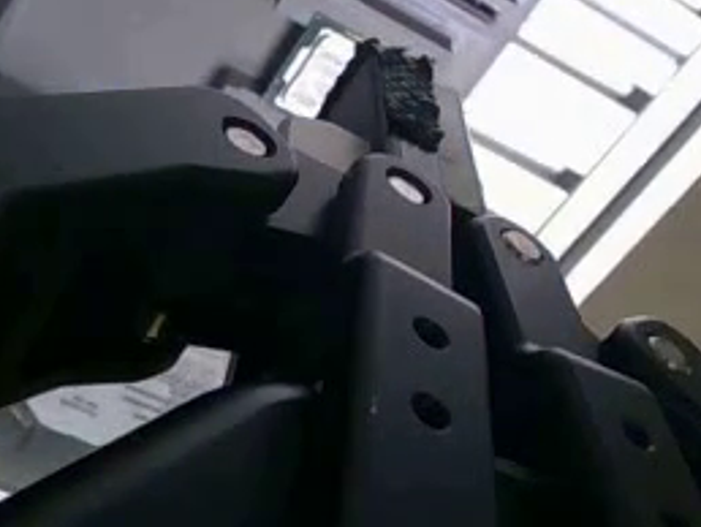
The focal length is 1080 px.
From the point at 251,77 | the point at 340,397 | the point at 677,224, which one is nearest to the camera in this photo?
the point at 340,397

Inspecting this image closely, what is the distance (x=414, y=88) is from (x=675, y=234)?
1.346 metres

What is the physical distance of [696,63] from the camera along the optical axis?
14.28 inches

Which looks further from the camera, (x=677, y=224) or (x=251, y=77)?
(x=677, y=224)

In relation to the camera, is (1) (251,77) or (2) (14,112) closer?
(2) (14,112)

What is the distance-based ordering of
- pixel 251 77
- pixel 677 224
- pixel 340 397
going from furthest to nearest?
pixel 677 224 → pixel 251 77 → pixel 340 397

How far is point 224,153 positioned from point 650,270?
142.5cm

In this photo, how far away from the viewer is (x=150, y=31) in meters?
0.343

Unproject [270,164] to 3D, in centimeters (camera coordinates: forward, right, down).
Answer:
(10.9, -0.8, -1.0)

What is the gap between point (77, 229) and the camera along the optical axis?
0.093m

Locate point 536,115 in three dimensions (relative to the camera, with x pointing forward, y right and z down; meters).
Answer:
(0.374, 0.065, -0.052)

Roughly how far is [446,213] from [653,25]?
260mm

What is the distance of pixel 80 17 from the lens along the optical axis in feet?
1.115

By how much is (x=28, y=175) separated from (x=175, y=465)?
0.028 metres

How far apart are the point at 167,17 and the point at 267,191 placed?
24.9cm

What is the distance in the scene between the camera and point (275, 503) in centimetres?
7.9

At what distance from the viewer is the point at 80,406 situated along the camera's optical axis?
0.959 feet

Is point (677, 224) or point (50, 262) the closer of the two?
point (50, 262)

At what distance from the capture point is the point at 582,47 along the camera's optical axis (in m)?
0.358

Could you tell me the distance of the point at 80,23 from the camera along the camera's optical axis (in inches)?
13.43

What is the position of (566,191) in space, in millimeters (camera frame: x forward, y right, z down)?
(396, 80, -27)

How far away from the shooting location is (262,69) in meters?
0.353

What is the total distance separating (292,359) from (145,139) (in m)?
0.026
